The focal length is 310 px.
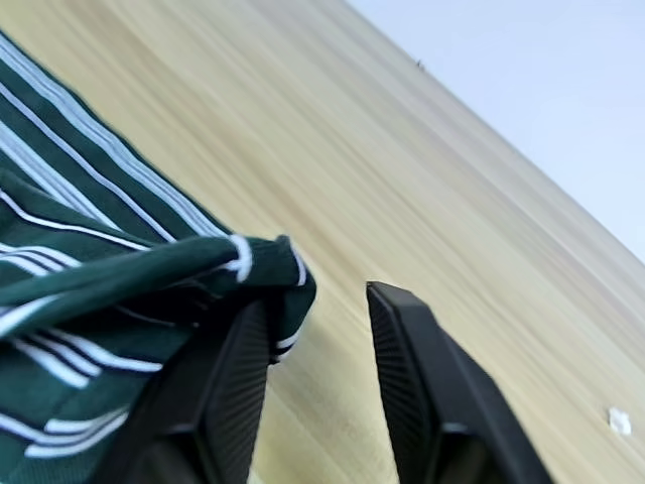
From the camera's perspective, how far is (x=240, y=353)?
2.62 inches

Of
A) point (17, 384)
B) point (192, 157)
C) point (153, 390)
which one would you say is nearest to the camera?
point (153, 390)

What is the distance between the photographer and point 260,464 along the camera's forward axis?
0.114m

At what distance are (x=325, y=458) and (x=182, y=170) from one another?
0.159 metres

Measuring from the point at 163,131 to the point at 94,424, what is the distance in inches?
6.11

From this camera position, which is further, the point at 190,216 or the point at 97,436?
the point at 190,216

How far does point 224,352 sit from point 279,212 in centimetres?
13.4

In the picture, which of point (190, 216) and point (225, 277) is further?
point (190, 216)

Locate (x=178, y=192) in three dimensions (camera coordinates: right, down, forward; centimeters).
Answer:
(-7.4, -3.5, 15.9)

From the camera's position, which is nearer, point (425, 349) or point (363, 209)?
point (425, 349)

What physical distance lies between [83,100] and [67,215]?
88 mm

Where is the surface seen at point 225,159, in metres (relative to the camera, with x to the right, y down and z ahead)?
(-0.060, -0.063, 0.191)

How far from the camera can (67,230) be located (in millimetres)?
117

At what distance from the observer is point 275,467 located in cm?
11.6

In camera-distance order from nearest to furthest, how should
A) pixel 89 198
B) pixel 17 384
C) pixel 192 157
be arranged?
pixel 17 384 < pixel 89 198 < pixel 192 157

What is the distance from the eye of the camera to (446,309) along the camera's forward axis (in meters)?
0.207

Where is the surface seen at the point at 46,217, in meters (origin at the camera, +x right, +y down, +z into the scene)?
(-0.105, -0.016, 0.117)

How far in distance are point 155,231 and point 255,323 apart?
8.7 cm

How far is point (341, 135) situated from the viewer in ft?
0.870

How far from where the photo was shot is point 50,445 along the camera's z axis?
91 millimetres

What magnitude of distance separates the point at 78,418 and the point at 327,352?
0.096 metres

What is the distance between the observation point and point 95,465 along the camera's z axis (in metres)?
0.094

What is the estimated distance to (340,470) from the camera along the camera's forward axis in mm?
126
